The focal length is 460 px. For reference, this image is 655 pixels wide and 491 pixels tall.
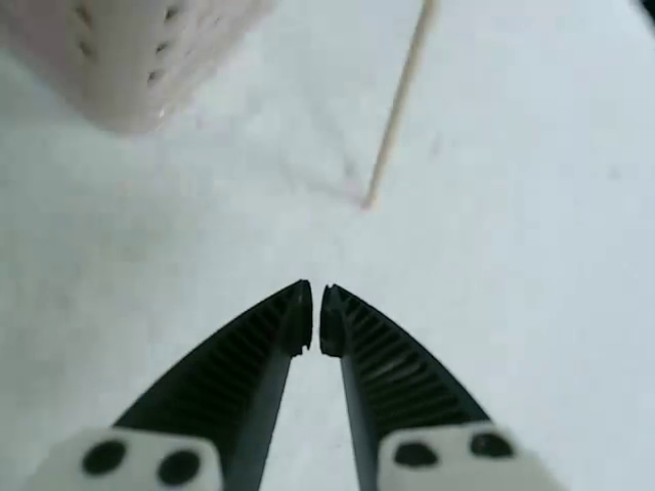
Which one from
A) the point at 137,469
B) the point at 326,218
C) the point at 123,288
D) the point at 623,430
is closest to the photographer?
the point at 137,469

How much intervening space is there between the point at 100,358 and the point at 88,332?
1.0 cm

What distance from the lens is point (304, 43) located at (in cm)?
25.0

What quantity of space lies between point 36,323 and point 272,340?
10.1 centimetres

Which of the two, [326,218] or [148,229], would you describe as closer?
[148,229]

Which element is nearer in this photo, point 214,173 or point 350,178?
point 214,173

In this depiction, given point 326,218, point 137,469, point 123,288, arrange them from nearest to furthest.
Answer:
point 137,469, point 123,288, point 326,218

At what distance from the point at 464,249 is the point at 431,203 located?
0.03 metres

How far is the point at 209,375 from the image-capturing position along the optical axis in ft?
0.32

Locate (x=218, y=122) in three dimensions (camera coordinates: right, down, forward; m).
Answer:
(-0.046, -0.052, 0.209)

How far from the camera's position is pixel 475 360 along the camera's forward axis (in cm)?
25.5

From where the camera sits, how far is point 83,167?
0.586 ft

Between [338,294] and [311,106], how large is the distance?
0.14 metres

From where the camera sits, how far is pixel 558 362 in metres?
0.29

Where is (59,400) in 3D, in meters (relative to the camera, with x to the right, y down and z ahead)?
(-0.089, 0.055, 0.159)

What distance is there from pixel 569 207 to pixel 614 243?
53 mm

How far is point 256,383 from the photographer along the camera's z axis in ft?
0.32

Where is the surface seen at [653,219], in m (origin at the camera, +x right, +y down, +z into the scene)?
(0.274, -0.016, 0.384)

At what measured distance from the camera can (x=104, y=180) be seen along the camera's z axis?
0.593 feet

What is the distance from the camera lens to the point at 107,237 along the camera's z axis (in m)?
0.18

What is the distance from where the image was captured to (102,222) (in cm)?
17.7

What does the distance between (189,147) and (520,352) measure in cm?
21.6

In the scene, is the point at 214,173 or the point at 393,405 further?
the point at 214,173
